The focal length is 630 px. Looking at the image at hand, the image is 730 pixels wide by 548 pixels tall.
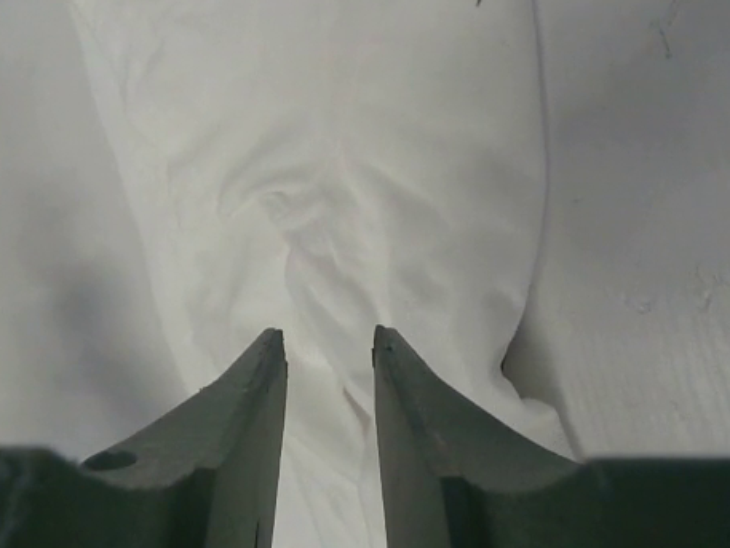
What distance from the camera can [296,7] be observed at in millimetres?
236

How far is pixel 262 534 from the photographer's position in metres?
0.10

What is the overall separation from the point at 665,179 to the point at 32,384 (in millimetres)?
479

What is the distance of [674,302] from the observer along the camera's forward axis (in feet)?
0.64

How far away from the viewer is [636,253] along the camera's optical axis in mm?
198

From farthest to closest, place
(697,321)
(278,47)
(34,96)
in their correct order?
(34,96), (278,47), (697,321)

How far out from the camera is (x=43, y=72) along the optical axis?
0.34 meters

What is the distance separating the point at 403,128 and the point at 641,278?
9.5 centimetres

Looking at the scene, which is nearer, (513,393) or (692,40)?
(692,40)

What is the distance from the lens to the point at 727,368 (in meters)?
0.19

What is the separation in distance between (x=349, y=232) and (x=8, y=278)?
12.93 inches

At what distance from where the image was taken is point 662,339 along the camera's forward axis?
0.20 metres

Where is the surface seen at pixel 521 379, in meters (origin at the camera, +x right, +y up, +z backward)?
(0.058, -0.039, -0.234)

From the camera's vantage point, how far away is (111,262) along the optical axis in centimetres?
36.4

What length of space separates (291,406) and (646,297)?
0.562 feet

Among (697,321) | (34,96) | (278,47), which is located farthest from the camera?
(34,96)

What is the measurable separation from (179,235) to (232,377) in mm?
217

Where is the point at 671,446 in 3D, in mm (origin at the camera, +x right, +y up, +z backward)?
(102, -57, -211)

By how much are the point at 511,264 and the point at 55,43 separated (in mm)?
276

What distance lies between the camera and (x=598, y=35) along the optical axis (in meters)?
0.18

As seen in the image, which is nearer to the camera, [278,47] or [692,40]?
[692,40]

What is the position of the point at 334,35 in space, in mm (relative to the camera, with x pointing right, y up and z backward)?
(-11, 89, -231)

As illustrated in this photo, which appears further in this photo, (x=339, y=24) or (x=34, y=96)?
(x=34, y=96)
